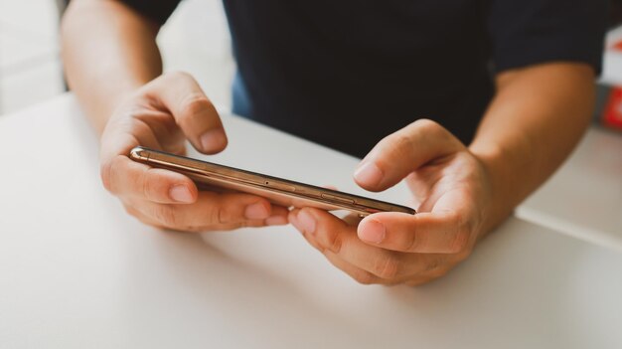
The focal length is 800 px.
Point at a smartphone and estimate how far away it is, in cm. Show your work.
Location: (262, 184)
Endpoints: (129, 154), (413, 214)
Span in pixels = √((413 - 129)² + (214 - 154)²) = 290 px
Physical span ≈ 14.6 cm
Distance = focal length · physical span / span in pixels = 800 · 14.6 / 290 = 40.3 cm
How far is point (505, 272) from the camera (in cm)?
46.3
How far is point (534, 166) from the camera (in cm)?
54.2
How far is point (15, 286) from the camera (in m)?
0.424
